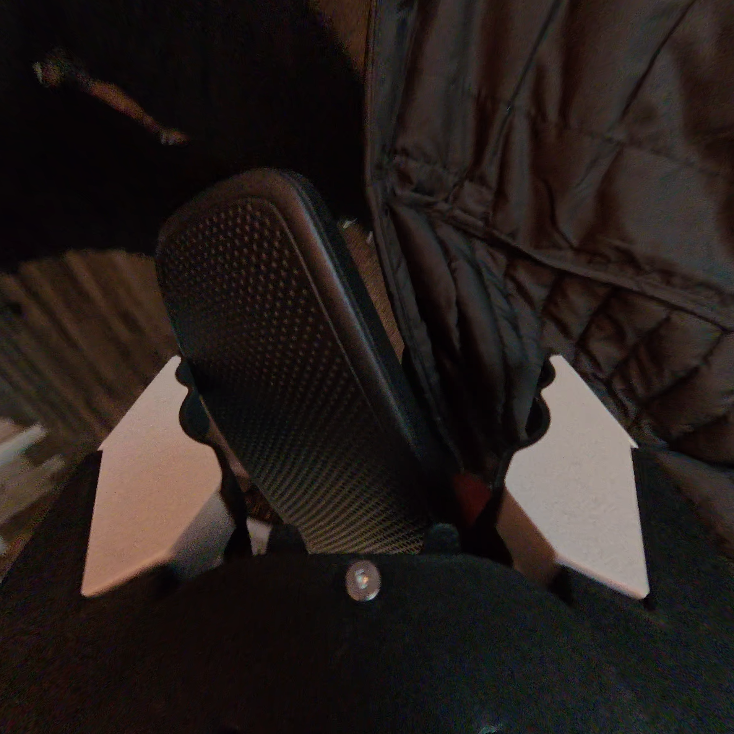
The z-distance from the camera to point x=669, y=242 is 157 mm.
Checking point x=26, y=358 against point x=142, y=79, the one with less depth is point x=142, y=79.
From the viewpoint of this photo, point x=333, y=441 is 104 mm away.
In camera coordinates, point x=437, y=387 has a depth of 223 mm.
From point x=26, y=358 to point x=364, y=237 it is 3146 mm.
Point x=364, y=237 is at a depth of 320 mm.
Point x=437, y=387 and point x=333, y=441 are 135 mm apart.
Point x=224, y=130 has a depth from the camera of 272 mm.
